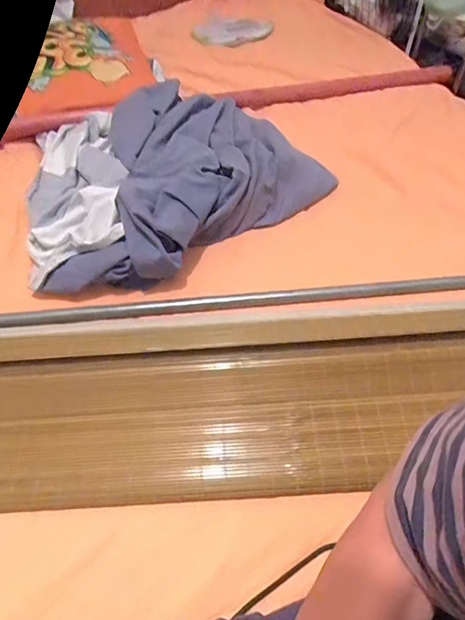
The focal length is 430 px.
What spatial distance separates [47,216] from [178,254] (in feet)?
0.751

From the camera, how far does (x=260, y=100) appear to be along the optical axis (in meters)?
0.941

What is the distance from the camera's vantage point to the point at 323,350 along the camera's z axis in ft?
1.662

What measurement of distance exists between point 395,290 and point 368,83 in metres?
0.579

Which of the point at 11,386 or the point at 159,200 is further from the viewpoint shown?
the point at 159,200

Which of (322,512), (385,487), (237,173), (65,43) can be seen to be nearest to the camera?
(385,487)

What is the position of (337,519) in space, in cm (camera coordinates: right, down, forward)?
(10.7, 21.4, 43.4)

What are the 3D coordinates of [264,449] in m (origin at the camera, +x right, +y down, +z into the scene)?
(0.035, 0.151, 0.462)

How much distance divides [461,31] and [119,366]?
1161 mm

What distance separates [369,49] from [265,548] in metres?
1.127

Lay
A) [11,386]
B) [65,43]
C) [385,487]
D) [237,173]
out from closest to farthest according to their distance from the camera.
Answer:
[385,487]
[11,386]
[237,173]
[65,43]

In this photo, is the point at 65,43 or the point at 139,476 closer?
the point at 139,476

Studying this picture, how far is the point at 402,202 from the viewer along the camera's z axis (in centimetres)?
76.2

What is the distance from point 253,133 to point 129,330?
1.356 ft

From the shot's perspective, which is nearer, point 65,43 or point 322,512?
point 322,512

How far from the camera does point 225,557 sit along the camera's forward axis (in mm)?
442

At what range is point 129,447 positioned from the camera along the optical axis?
1.538 feet

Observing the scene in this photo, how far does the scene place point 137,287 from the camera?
0.630 metres

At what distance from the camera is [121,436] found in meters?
0.474

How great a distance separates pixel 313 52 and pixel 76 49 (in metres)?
0.641

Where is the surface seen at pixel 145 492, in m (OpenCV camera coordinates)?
(-0.091, 0.192, 0.447)

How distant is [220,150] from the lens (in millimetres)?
720

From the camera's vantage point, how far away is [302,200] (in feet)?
2.379
